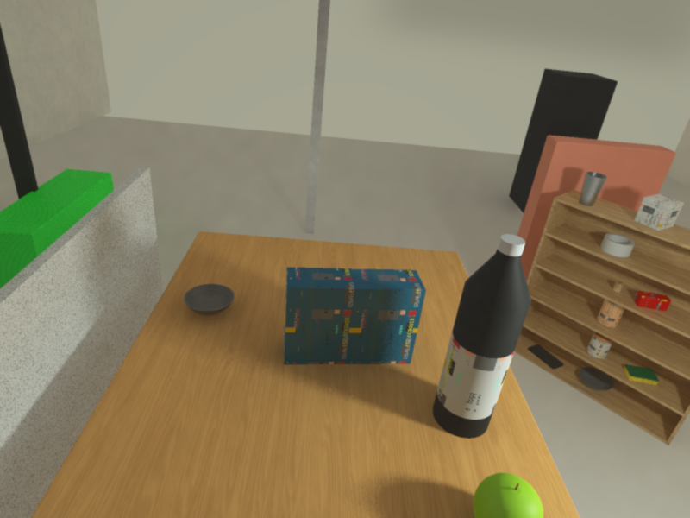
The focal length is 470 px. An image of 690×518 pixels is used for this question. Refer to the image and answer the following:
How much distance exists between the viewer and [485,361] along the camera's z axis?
2.088ft

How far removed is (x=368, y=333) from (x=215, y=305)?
0.327 meters

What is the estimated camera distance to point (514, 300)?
1.958 ft

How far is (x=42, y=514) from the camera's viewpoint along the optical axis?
21.65 inches

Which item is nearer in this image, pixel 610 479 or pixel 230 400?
pixel 230 400

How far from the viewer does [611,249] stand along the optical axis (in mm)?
1743

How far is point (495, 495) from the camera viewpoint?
552 millimetres

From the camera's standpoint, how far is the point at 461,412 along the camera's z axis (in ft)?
2.254

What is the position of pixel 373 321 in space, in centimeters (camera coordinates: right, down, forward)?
(4.8, 10.3, 78.5)

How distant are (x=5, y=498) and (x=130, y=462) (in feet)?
0.749

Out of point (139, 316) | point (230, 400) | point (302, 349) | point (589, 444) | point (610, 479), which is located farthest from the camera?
point (589, 444)

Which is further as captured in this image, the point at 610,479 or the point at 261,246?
the point at 610,479

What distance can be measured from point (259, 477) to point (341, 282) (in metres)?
0.304

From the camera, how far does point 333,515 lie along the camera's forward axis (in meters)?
0.583

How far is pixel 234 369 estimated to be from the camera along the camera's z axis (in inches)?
31.04

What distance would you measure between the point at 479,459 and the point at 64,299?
0.708 m

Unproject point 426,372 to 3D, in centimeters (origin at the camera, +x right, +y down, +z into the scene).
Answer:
(14.2, 19.8, 82.6)

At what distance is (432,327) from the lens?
3.095ft

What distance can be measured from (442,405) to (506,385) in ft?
0.563

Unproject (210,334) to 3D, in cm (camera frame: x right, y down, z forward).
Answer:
(-24.3, 13.7, 86.0)

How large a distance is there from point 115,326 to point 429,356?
0.662 meters

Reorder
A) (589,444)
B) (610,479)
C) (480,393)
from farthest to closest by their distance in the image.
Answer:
(589,444)
(610,479)
(480,393)
